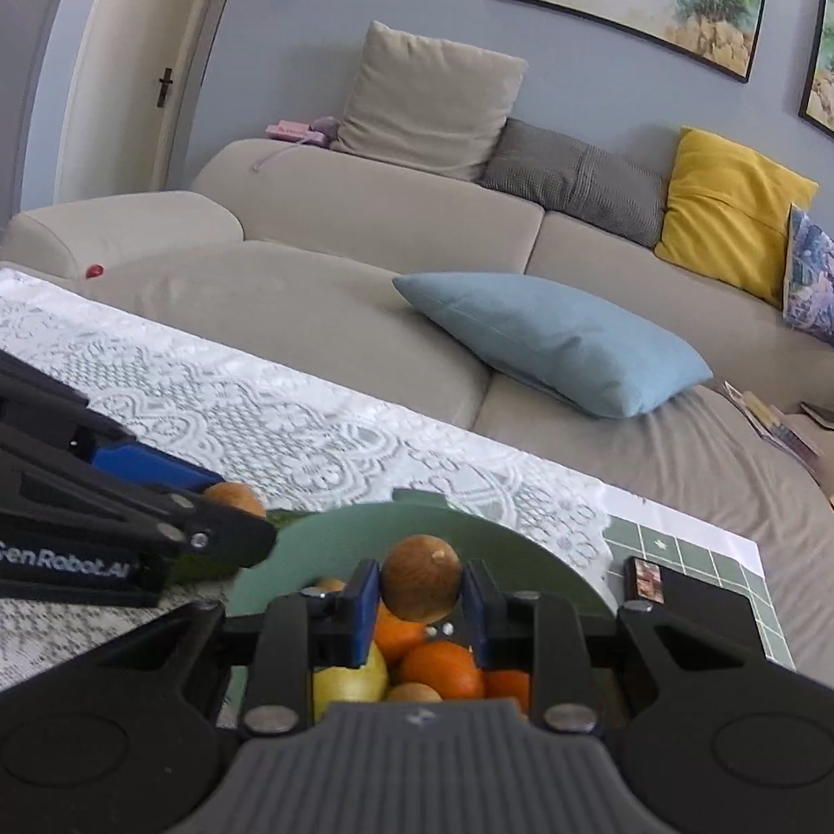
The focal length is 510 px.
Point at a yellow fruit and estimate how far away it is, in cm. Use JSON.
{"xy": [420, 580], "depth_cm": 13.9}
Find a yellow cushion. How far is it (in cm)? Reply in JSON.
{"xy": [727, 220], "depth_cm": 104.5}
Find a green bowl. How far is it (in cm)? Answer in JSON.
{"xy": [325, 543], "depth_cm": 26.4}
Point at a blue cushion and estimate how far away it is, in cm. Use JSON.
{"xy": [567, 343], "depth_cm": 66.7}
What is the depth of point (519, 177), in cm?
116.2
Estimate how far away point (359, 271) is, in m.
1.012
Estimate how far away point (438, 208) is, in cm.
118.2
